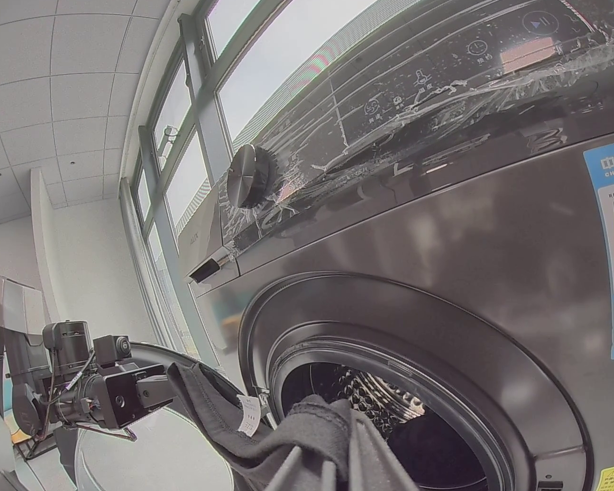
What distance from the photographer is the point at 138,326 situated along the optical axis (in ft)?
8.501

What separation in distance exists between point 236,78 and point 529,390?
1.778 metres

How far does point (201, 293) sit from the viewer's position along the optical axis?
39.4 centimetres

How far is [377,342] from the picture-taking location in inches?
7.11

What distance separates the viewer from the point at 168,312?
2.749m

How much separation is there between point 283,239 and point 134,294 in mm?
3318

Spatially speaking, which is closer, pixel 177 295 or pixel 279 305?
pixel 279 305

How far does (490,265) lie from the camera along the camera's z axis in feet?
0.358

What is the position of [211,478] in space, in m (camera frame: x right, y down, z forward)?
(-0.175, 0.378, 0.288)

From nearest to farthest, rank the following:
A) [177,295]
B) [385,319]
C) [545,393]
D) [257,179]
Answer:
[545,393] < [385,319] < [257,179] < [177,295]

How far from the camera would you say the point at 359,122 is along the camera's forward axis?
5.71 inches

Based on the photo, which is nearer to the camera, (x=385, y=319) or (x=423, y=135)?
(x=423, y=135)

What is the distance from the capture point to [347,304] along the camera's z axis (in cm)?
19.4

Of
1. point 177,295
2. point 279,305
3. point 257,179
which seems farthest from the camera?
point 177,295

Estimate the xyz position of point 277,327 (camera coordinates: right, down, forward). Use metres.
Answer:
(-0.036, 0.094, 0.274)

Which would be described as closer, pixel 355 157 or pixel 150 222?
pixel 355 157

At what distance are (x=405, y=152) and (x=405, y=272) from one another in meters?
0.072

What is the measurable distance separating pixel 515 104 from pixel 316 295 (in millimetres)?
196

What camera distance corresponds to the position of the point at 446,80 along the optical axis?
4.10 inches

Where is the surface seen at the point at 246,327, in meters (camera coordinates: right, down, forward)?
(-0.082, 0.108, 0.314)

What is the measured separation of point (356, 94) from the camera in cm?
14.7

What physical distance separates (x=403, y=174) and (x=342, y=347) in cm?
15.1

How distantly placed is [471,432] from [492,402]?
0.032 m
